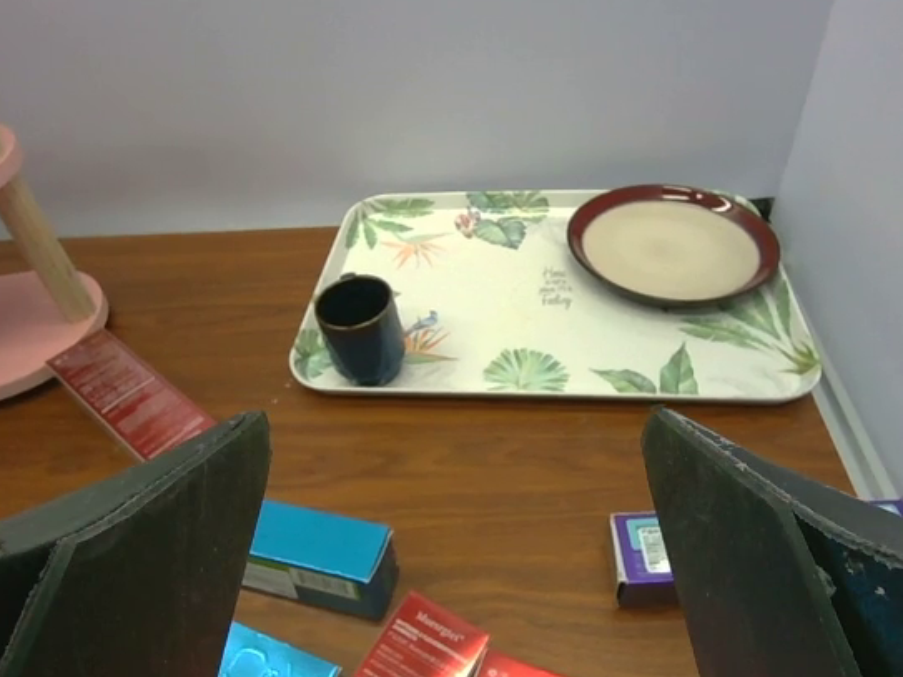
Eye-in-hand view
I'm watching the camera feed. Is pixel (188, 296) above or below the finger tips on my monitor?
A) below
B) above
B) above
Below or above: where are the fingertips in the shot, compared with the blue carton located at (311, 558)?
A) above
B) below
A) above
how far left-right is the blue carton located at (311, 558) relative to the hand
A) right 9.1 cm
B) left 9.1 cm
B) left 9.1 cm
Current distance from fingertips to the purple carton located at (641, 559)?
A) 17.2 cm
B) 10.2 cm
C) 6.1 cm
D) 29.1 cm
D) 29.1 cm
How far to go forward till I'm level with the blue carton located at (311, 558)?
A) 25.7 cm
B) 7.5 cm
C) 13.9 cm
B) 7.5 cm
